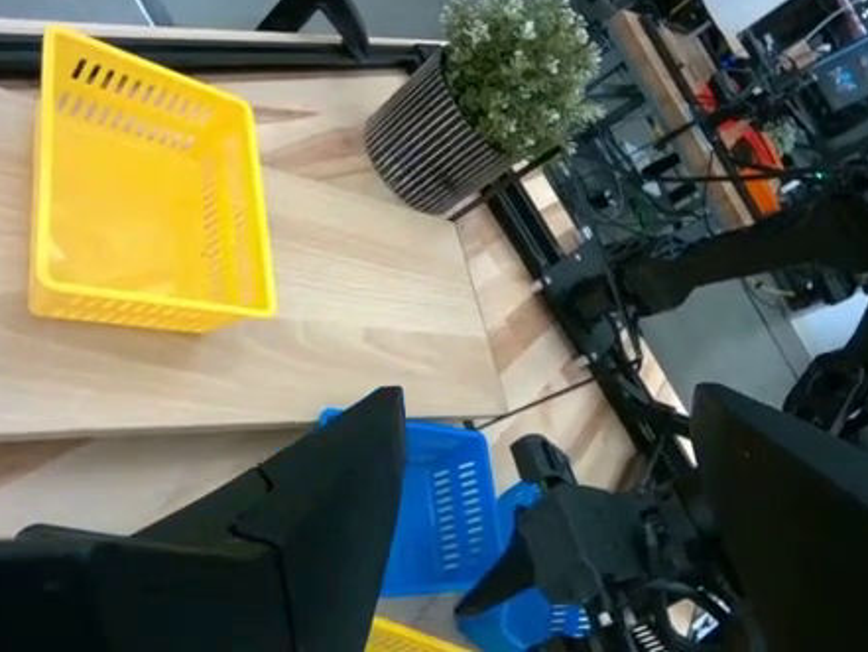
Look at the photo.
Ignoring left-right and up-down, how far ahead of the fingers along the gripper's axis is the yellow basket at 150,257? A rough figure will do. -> About 0.26 meters.
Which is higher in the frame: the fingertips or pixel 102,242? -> Pixel 102,242.
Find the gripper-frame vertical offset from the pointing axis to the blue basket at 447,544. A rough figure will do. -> Down by 0.29 meters.
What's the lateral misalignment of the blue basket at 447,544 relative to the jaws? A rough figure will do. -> Left by 0.04 meters.
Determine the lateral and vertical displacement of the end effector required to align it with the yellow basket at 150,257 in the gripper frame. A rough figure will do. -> Left by 0.21 meters, down by 0.05 meters.
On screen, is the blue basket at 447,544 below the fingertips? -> Yes.
